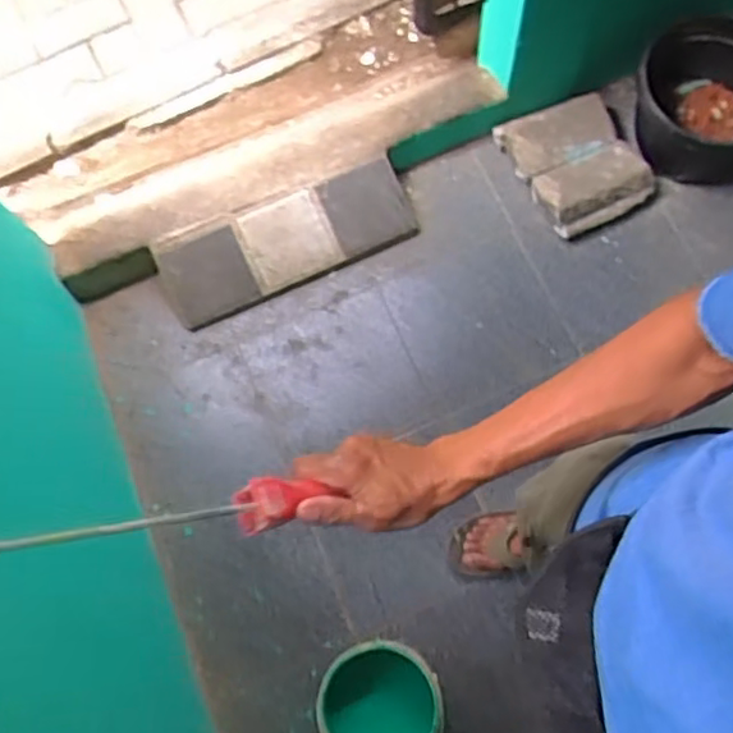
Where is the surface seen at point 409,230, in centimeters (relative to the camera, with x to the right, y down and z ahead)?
(9.0, -27.8, 156.7)

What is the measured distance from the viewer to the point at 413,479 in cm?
57.1

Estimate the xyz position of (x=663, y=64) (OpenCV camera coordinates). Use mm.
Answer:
(604, -615, 1541)

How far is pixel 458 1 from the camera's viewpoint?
1.659m

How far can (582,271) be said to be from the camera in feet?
5.114

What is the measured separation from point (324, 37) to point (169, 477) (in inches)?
40.33

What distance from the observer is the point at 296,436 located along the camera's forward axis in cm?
147.9

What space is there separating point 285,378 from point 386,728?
67.0 centimetres

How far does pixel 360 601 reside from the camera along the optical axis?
137.6 cm

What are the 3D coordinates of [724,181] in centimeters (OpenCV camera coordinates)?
(73.4, -38.0, 154.3)

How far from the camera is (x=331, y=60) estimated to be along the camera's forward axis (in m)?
1.726

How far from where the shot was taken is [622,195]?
1533mm

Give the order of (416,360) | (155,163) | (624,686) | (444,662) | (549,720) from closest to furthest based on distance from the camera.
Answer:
(624,686), (549,720), (444,662), (416,360), (155,163)

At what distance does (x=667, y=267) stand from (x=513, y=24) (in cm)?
56.6

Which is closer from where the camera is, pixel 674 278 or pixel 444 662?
pixel 444 662

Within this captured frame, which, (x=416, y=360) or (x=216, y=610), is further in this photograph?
(x=416, y=360)

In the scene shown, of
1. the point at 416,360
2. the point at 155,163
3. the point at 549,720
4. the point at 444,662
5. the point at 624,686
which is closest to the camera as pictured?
the point at 624,686

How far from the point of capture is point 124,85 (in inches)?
67.09

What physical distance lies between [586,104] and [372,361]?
2.365 ft

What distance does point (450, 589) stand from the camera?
136.5 cm

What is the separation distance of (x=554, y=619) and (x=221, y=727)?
3.064ft

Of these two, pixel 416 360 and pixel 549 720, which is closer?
pixel 549 720

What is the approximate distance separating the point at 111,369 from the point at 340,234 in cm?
52.3
